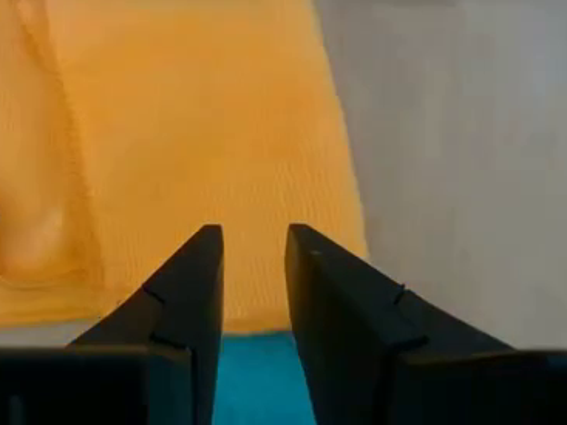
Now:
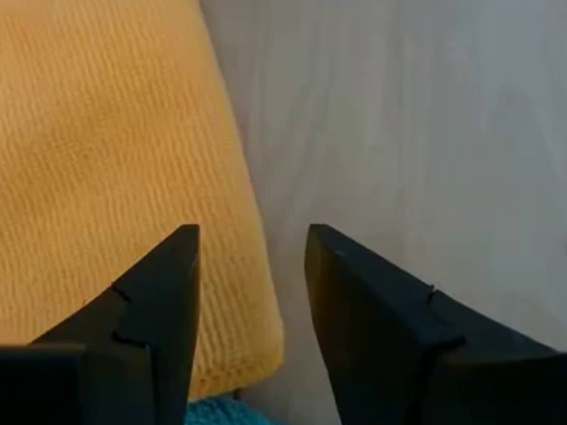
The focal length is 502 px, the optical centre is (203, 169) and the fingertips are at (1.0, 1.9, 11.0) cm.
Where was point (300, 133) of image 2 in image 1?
[373, 141]
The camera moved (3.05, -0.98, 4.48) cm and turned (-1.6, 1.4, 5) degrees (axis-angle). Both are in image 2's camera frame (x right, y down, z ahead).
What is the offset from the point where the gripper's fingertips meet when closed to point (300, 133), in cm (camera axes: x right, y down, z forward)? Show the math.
Same point in image 1: (373, 141)
Lens distortion: small
Without the rotation = (373, 141) rotated by (1.6, -1.4, -5) degrees = (356, 113)
Parallax in x = 356 - 300 = 56 px
Pixels from centre = 356 - 203 = 153 px
Depth = (focal length · move right - pixels from centre · move ahead) / parallax = (502 · 3.05 - 153 · 4.48) / 56 = (1531.1 - 685.44) / 56 = 845.66 / 56 = 15.1 cm
Right of the camera = (x - centre x) · depth / focal length = (300 - 203) · 15.1 / 502 = 2.9 cm
Down from the camera = (y - centre y) · depth / focal length = (133 - 169) · 15.1 / 502 = -1.1 cm
Offset = (right, down, depth) - fingertips = (2.9, -1.1, 15.1) - (1.0, 1.9, 11.0) = (1.9, -3.0, 4.1) cm
Would the fingertips close on that exact spot? no
